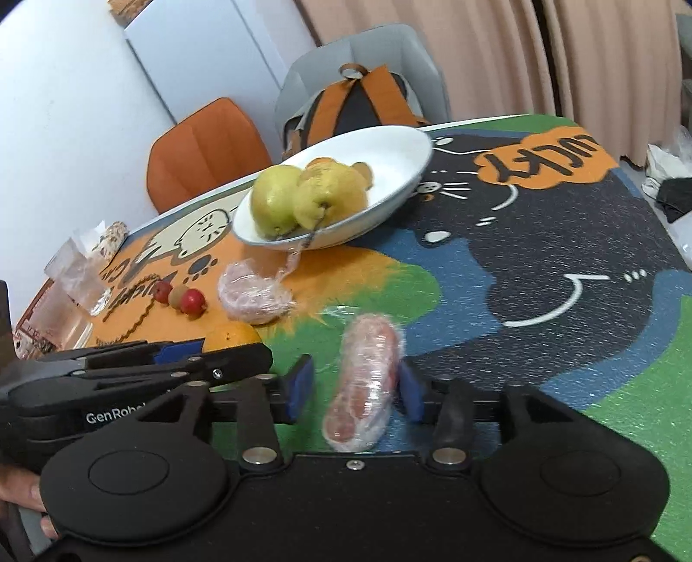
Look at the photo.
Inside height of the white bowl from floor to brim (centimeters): 3.4 centimeters
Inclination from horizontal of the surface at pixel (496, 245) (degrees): 0 deg
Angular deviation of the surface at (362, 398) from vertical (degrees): 75 deg
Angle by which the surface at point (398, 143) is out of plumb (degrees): 49 deg
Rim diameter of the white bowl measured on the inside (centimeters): 19.2 centimeters
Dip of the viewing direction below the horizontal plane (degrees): 40 deg
